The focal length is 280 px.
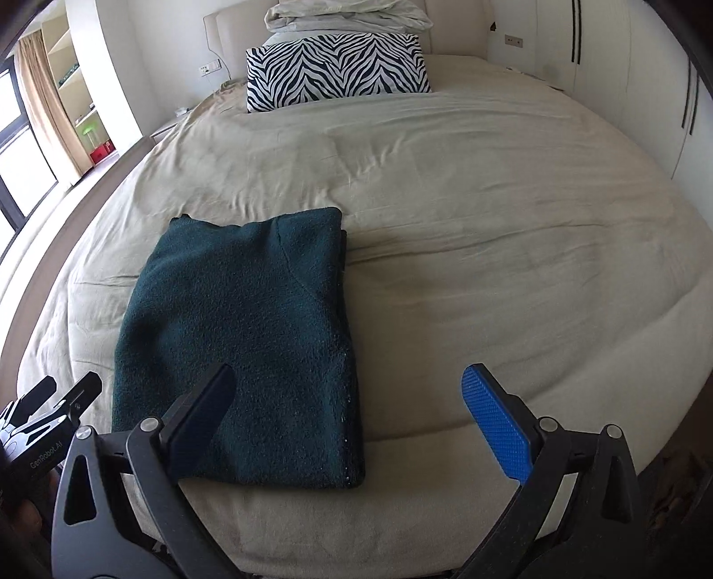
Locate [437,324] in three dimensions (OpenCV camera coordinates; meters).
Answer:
(0.076, 0.034, 0.231)

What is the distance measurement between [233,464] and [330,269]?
0.556ft

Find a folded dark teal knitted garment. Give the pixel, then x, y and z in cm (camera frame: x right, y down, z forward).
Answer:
(250, 339), at (-7.6, 4.0, 19.7)

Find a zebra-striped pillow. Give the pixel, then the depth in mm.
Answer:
(334, 71), 694 mm

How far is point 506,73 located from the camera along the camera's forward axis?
3.019 ft

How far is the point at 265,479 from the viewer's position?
5.38 inches

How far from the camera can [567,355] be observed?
190 millimetres

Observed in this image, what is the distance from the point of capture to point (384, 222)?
31.6 cm

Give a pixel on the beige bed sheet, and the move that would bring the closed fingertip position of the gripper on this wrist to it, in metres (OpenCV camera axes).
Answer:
[490,232], offset (0.164, -0.100, 0.161)

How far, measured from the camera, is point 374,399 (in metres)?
0.200

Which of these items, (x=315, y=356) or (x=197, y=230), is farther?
(x=197, y=230)

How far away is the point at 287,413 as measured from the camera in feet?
0.528

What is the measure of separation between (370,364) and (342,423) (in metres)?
0.073

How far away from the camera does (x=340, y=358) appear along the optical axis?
17.7cm

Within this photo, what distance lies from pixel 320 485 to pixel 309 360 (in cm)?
8.5

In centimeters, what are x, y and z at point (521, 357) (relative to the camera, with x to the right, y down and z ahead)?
(14.8, 6.2, 20.0)

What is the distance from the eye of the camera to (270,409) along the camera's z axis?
0.164m

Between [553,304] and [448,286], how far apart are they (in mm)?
116

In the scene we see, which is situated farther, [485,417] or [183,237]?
[183,237]
